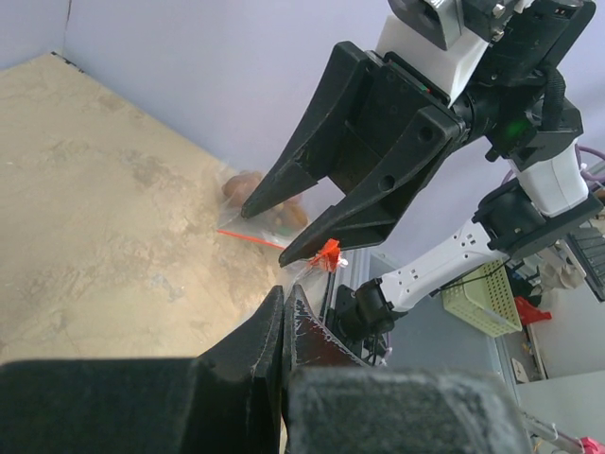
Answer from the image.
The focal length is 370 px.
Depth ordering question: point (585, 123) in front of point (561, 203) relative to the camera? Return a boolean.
false
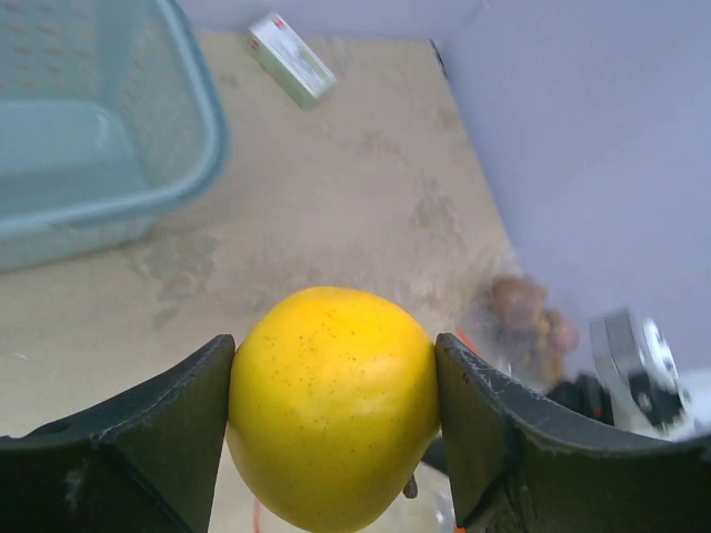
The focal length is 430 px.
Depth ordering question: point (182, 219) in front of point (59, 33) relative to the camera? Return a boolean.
false
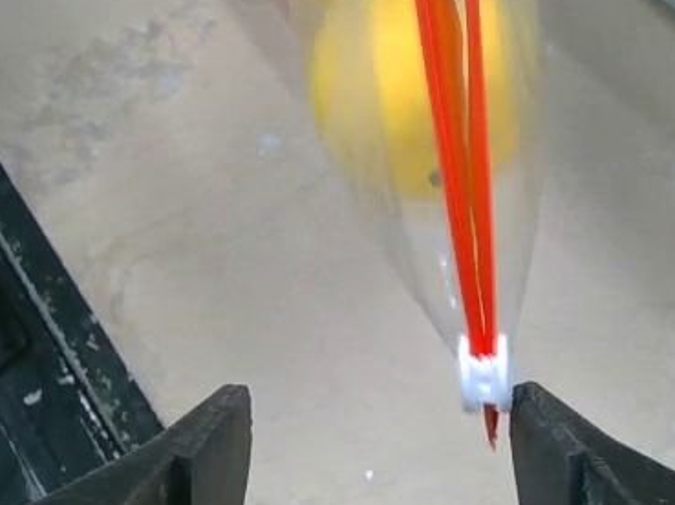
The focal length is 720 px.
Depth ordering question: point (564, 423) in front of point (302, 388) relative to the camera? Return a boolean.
true
